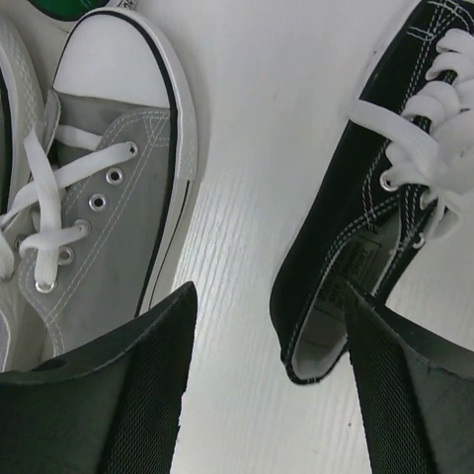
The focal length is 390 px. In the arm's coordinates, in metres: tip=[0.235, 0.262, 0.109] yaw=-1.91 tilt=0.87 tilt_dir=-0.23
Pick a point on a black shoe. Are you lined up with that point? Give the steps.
Black shoe: pixel (401, 178)
Spot straight below the gripper: (285, 276)
Gap right in the image ≈ 0.054 m
Gap up in the image ≈ 0.046 m
Image right, in the arm's axes = (cos(yaw), sin(yaw)) = (cos(-1.91), sin(-1.91)) = (-0.333, -0.943)
Image up, in the arm's axes = (-sin(yaw), cos(yaw)) = (0.943, -0.333)
Move = gap right × image right + gap up × image up = 0.054 × (-0.333, -0.943) + 0.046 × (0.943, -0.333) = (0.025, -0.066) m
New position = tip + move = (0.235, 0.262) + (0.025, -0.066) = (0.260, 0.196) m
Length of the move = √(0.025² + (-0.066)²) = 0.071 m
Lined up (within 0.02 m)? 0.071 ≥ 0.02, so no
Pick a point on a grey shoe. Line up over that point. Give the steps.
Grey shoe: pixel (83, 241)
Spot straight below the gripper: (285, 276)
Gap right in the image ≈ -0.106 m
Gap up in the image ≈ 0.020 m
Image right, in the arm's axes = (cos(yaw), sin(yaw)) = (cos(-1.91), sin(-1.91)) = (-0.333, -0.943)
Image up, in the arm's axes = (-sin(yaw), cos(yaw)) = (0.943, -0.333)
Move = gap right × image right + gap up × image up = -0.106 × (-0.333, -0.943) + 0.020 × (0.943, -0.333) = (0.054, 0.093) m
New position = tip + move = (0.235, 0.262) + (0.054, 0.093) = (0.289, 0.355) m
Length of the move = √(0.054² + 0.093²) = 0.108 m
Lined up before the move (within 0.02 m)? 0.108 ≥ 0.02, so no
